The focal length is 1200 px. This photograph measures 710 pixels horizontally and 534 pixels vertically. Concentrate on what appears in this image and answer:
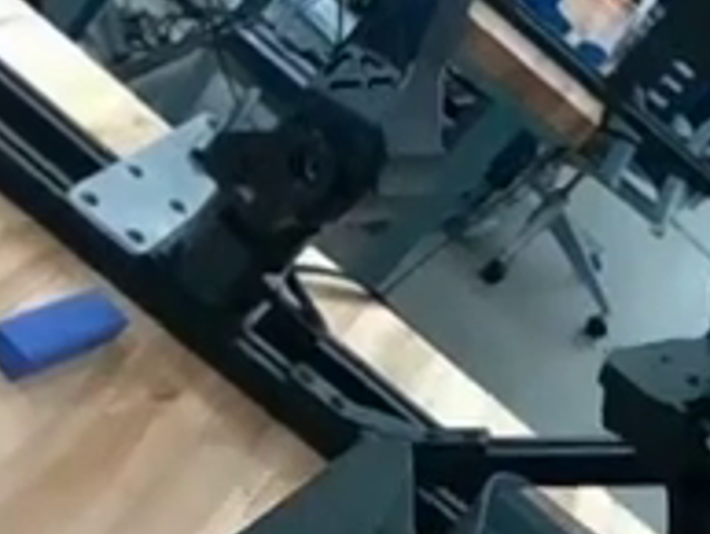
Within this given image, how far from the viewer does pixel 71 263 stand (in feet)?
2.104

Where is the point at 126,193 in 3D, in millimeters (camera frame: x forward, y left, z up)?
(677, 123, 40)

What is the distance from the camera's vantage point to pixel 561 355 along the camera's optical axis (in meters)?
3.114

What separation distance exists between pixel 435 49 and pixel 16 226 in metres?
0.233

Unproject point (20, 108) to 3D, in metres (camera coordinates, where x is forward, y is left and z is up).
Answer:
(0.689, 0.183, 0.087)

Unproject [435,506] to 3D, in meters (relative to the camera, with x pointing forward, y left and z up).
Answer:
(0.647, -0.046, -0.130)

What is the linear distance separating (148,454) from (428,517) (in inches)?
6.48

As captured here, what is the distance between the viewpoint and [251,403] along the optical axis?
645 millimetres

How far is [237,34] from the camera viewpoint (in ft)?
8.837

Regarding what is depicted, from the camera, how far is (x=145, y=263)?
2.111 ft

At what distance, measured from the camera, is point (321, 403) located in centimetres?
64.4

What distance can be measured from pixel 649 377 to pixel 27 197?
1.114ft

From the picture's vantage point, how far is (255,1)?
9.220 feet

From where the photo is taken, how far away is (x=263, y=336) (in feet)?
2.198

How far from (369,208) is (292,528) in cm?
53.0

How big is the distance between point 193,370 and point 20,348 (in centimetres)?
11.2

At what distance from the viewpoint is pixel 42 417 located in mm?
545
